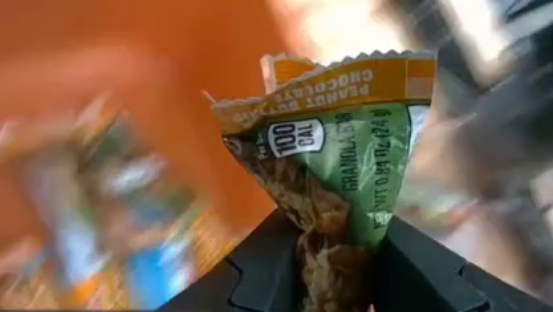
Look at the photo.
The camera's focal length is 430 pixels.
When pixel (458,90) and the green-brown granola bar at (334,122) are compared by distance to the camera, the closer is the green-brown granola bar at (334,122).
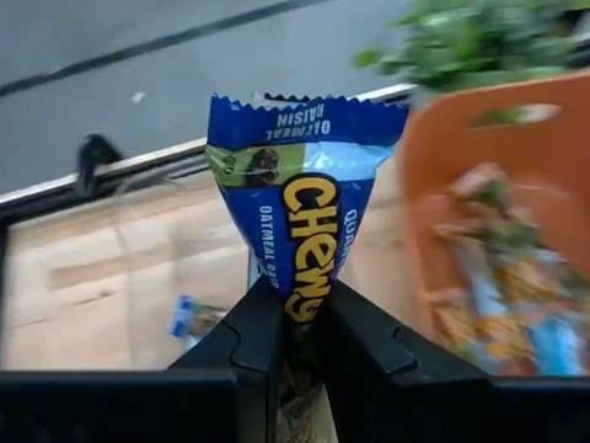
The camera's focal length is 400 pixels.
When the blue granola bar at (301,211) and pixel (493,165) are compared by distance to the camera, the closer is the blue granola bar at (301,211).
